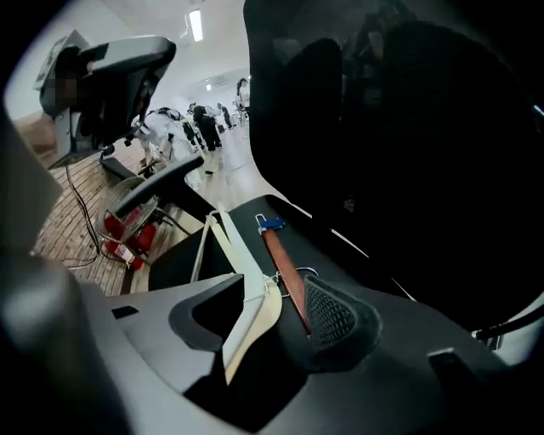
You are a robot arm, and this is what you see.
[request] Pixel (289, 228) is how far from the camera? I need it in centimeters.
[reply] roughly 28.7 cm
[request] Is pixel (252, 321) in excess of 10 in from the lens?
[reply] no
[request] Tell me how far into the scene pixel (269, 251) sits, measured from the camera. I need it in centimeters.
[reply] roughly 25.3 cm
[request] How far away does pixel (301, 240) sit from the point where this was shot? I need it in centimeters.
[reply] roughly 26.1 cm
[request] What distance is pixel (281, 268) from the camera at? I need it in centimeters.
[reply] roughly 21.9 cm
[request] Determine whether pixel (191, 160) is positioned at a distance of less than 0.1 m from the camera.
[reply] no
